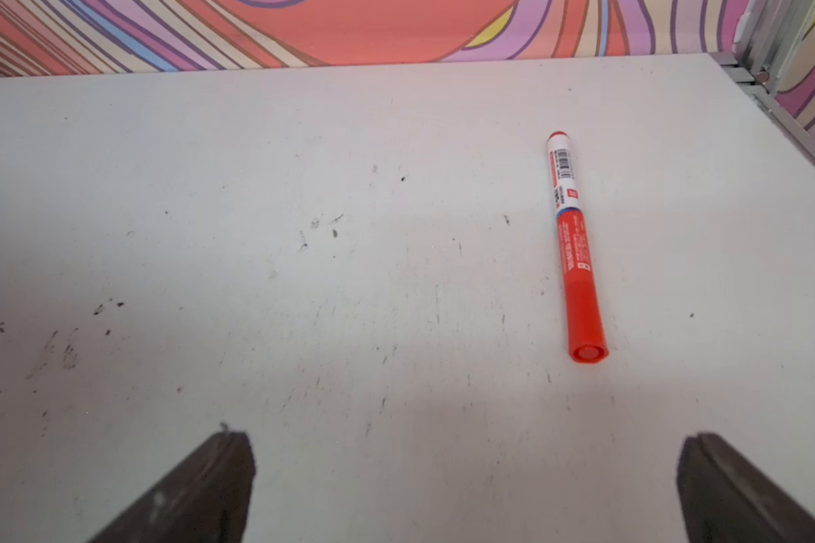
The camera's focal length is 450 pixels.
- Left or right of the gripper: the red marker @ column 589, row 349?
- right
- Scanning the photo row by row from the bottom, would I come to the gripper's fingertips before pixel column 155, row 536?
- no
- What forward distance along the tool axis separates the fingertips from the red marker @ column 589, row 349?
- 3.3in
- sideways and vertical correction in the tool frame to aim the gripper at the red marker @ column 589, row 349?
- 1.9in right and 1.9in down
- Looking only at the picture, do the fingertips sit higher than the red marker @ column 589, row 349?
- no
